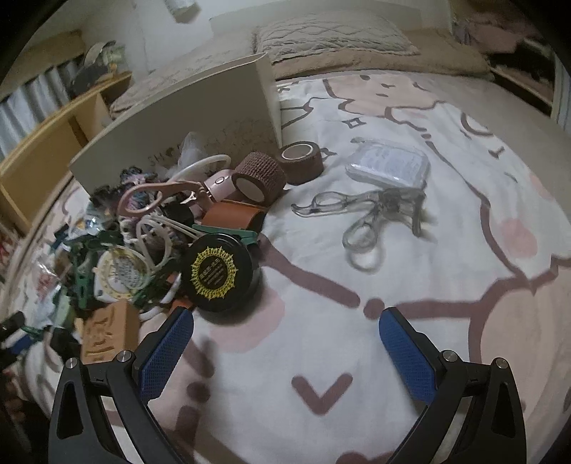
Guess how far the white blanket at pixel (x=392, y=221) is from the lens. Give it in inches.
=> about 5.7 inches
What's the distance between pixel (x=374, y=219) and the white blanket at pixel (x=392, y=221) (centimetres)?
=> about 1.4 centimetres
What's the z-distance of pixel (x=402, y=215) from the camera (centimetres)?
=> about 14.5 centimetres
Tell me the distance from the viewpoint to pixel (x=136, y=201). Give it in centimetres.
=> about 15.5 centimetres
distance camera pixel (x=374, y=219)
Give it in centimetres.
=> about 14.7 centimetres
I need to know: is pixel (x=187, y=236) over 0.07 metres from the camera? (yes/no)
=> yes
